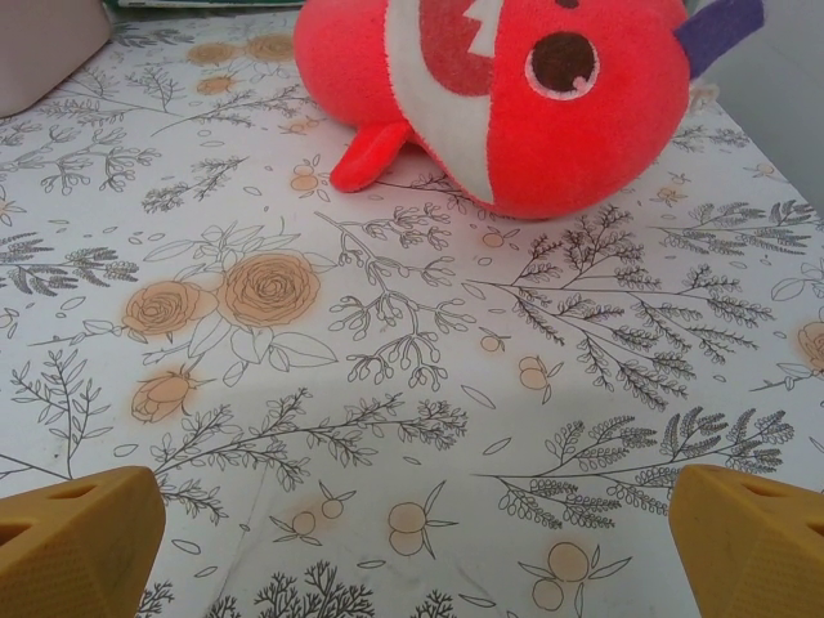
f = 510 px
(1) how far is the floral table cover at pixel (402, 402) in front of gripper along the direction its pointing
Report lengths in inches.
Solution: Estimated 2.9 in.
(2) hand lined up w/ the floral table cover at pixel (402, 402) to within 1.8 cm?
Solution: no
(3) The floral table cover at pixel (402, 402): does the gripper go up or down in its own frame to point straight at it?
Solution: It's down in the gripper's frame.
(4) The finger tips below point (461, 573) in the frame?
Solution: No.
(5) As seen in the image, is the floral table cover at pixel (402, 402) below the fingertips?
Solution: No.
